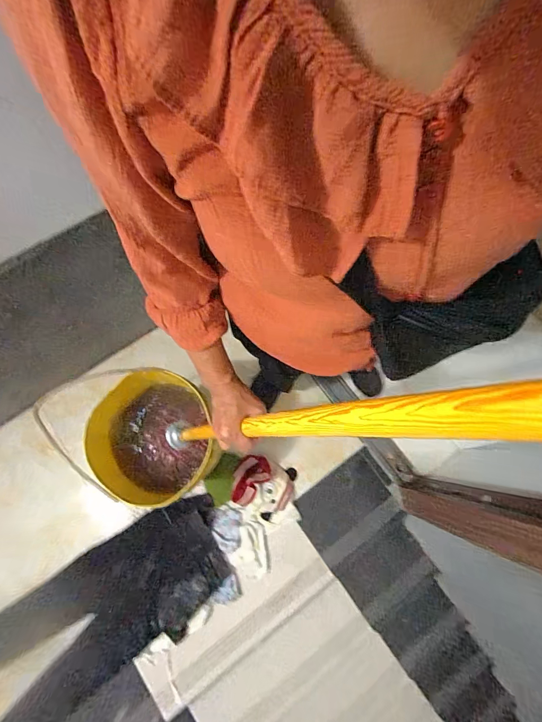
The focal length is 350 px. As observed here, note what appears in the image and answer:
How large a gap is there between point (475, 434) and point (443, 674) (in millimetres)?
1883

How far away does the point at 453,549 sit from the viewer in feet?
5.236

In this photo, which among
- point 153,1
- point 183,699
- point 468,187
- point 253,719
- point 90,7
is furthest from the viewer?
point 253,719

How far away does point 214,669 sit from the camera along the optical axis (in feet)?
3.306

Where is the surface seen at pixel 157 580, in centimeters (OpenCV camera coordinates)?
(-33.3, 64.6, 102.2)

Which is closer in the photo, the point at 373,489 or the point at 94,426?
the point at 94,426

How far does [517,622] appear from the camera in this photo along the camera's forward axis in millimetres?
1414

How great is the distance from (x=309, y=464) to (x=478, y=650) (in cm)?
118.5

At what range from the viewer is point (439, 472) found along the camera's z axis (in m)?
1.081

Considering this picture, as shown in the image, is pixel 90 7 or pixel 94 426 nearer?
pixel 90 7

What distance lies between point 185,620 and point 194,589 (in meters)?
0.081

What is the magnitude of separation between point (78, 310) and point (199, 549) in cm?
79.9

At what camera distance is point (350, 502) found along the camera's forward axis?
111.8 centimetres

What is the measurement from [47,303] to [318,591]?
1158 millimetres

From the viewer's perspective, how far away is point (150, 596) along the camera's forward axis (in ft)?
3.322

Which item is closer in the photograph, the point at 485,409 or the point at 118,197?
the point at 485,409

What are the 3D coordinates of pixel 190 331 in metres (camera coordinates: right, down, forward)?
(-0.100, -0.037, 0.432)

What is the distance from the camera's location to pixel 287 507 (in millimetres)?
1083

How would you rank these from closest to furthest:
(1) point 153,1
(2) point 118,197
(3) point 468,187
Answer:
(1) point 153,1
(3) point 468,187
(2) point 118,197

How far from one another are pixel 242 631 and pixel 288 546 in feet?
0.911

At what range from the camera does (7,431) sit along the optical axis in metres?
1.117

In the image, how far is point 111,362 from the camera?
1.137 m

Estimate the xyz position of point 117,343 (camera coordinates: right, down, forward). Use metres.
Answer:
(-0.512, -0.058, 1.162)
